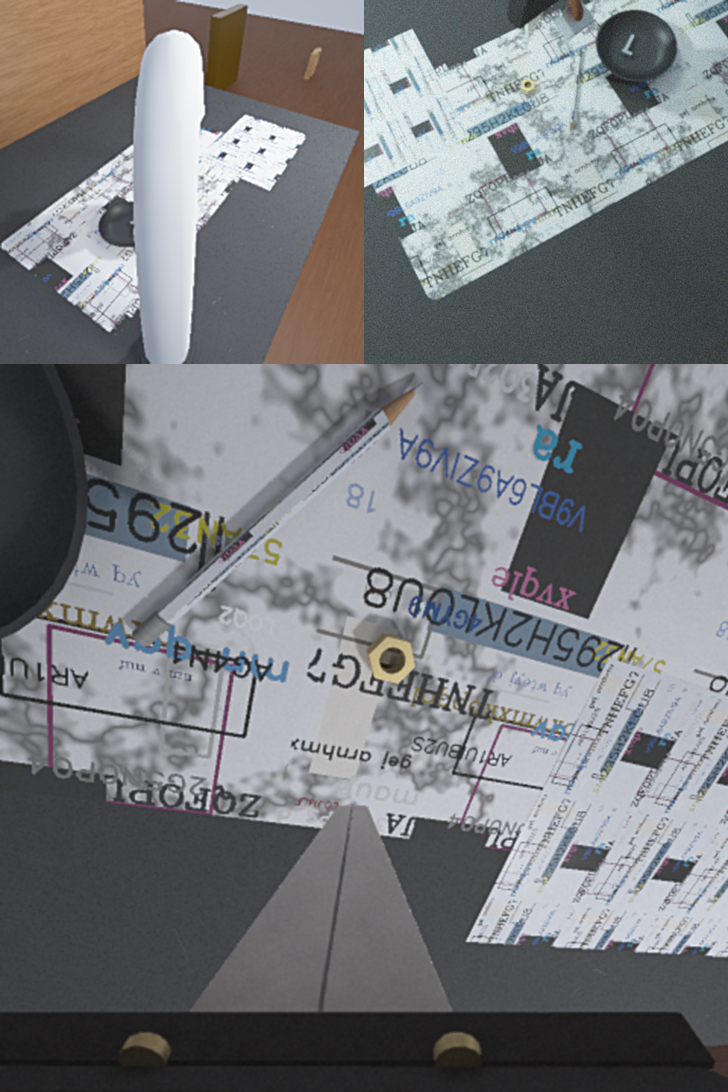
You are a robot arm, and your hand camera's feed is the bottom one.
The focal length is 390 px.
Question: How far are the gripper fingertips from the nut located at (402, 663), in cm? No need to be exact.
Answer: 9 cm

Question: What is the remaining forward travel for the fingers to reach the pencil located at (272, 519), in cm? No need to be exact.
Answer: 7 cm

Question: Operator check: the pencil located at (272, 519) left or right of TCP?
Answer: left

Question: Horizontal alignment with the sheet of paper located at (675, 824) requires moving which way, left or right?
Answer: right

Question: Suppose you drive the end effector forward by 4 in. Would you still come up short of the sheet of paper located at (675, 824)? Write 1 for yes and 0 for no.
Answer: 1

